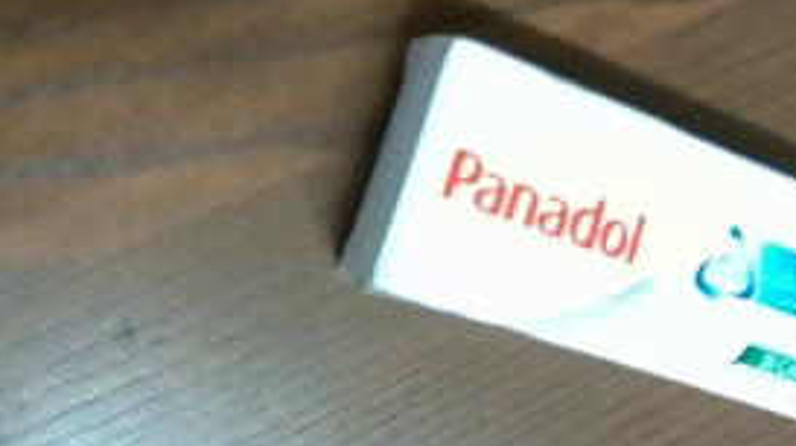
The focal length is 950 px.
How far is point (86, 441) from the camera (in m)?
0.187
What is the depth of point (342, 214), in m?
0.199
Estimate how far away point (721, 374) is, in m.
0.206
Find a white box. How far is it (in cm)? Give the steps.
Location: (575, 228)
Opposite edges: (582, 349), (659, 120)
Apparent size = √((659 - 582)² + (349 - 120)²) = 242 px
Actual size ≈ 5.0 cm
Depth = focal length × actual size / apparent size = 950 × 5.0 / 242 = 19.6 cm
